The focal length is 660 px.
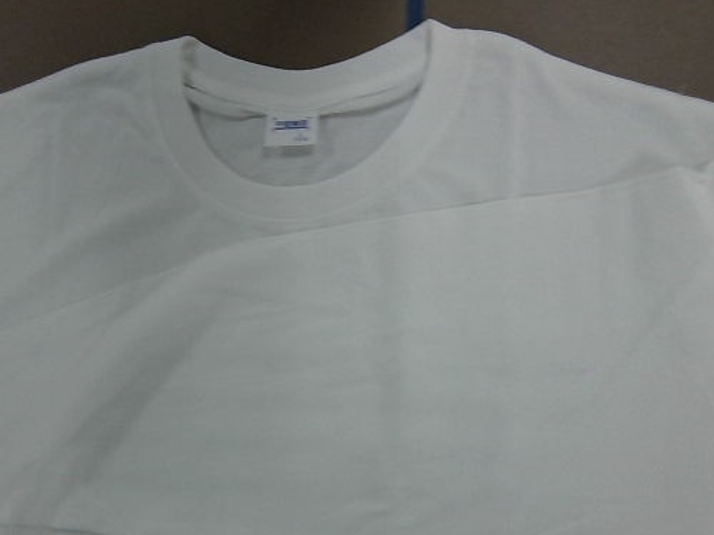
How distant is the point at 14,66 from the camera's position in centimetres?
42.0

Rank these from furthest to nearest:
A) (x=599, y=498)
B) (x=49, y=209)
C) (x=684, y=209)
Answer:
(x=49, y=209) > (x=684, y=209) > (x=599, y=498)

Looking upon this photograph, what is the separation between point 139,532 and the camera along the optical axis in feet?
1.15

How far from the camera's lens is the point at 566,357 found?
0.35 meters

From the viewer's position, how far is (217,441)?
1.171 feet

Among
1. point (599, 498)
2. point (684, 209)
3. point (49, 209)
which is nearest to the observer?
point (599, 498)

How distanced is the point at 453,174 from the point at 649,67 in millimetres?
129

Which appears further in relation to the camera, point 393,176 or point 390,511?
point 393,176

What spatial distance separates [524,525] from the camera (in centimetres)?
33.8

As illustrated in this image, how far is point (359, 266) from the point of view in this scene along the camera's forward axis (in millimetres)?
372

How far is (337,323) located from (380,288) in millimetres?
31

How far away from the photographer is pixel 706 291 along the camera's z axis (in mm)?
357

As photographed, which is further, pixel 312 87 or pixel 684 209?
pixel 312 87

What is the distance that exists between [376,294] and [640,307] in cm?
14.1

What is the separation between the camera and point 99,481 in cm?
35.9

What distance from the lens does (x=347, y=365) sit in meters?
0.36

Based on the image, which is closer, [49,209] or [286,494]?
[286,494]

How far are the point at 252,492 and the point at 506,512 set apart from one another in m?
0.13

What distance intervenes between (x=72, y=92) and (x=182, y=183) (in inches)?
3.86

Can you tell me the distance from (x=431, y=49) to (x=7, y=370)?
313 mm

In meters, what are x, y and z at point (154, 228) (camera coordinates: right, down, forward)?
(-0.120, -0.023, 0.387)

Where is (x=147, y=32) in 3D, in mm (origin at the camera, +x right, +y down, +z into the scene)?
(-133, -150, 417)

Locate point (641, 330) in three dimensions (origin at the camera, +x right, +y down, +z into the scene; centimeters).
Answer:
(15.1, 3.3, 35.5)
